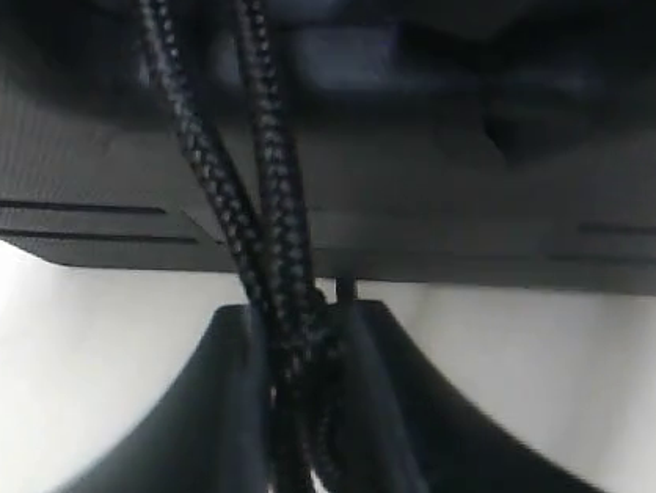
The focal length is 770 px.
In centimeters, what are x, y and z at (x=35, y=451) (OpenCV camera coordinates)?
(-10.8, 7.5, 29.0)

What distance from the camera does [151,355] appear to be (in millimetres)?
307

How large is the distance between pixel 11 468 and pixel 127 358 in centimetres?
5.5

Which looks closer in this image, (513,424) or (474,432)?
(474,432)

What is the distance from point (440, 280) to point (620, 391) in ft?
0.253

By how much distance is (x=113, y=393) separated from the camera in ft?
0.985

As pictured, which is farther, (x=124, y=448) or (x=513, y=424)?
(x=513, y=424)

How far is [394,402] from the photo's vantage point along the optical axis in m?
0.086

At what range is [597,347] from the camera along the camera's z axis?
30.4cm

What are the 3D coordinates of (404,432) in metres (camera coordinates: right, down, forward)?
(0.008, 0.019, 0.080)

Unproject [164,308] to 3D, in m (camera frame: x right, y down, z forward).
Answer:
(-0.067, 0.025, 0.316)

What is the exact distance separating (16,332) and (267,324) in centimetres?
22.6

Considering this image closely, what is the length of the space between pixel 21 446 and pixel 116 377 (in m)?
0.041

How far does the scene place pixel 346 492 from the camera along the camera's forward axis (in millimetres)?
125

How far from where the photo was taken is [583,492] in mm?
68

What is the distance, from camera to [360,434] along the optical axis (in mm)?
99

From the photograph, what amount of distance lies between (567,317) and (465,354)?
43mm

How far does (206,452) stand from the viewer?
2.99 inches

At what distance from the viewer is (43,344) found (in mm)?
310

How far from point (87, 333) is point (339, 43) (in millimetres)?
220
